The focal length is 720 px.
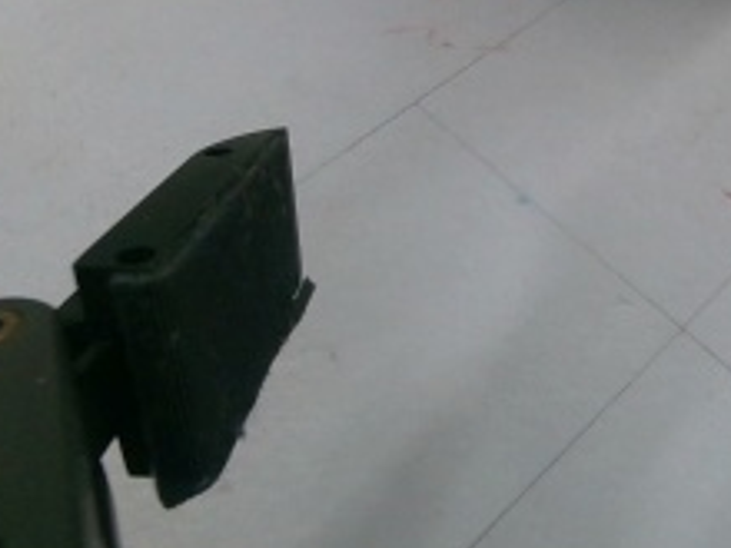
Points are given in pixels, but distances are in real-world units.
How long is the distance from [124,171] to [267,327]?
108mm

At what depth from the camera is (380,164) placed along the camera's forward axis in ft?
0.615

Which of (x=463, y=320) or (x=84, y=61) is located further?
(x=84, y=61)

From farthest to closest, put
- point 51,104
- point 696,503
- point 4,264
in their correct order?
point 51,104 > point 4,264 > point 696,503

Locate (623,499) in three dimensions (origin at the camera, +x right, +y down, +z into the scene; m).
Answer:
(0.051, 0.045, 0.139)

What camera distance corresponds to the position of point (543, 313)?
0.161m

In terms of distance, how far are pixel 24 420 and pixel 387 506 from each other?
0.090 m

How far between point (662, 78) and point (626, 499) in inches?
4.61

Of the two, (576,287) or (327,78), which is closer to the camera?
(576,287)

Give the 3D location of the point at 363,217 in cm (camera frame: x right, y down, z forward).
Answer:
(0.0, -1.4, 18.0)

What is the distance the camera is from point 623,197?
6.82 inches

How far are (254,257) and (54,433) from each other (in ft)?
0.125

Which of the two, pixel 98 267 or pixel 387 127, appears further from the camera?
pixel 387 127

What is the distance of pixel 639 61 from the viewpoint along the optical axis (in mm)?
194

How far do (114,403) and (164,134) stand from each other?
0.128 meters

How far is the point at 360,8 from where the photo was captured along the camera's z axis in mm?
216

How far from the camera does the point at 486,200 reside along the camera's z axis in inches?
7.00

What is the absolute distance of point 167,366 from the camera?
8.2cm

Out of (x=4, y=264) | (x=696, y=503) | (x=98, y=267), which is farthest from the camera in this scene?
(x=4, y=264)

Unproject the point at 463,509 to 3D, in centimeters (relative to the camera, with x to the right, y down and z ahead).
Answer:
(2.0, 4.7, 14.3)

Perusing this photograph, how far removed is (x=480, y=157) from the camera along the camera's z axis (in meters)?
0.185

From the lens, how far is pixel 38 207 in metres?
0.193

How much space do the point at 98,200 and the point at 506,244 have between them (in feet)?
0.334
